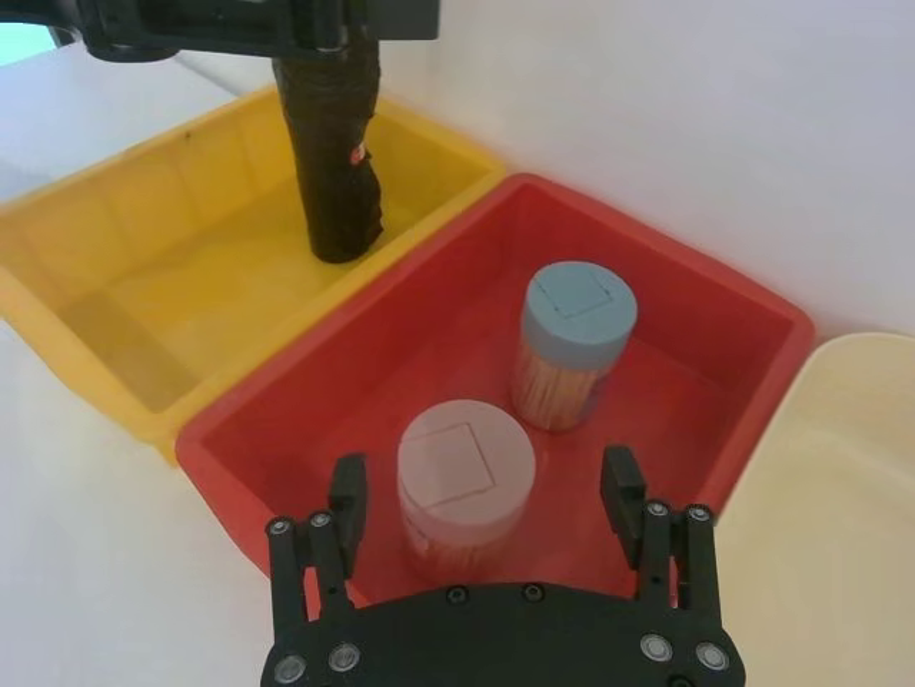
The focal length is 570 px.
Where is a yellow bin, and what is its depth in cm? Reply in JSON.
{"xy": [160, 271], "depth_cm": 35.8}
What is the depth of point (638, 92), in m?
0.279
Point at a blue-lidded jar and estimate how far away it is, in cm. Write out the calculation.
Position in the image: (579, 315)
Endpoints: (520, 338), (617, 354)
Size in the image = sqrt((617 - 520)**2 + (354 - 338)**2) = 98 px
Actual size ~ 4.4 cm
Distance = focal length * actual size / size in the image = 570 * 4.4 / 98 = 25.6 cm
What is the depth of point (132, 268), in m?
0.357
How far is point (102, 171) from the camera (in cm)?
31.3
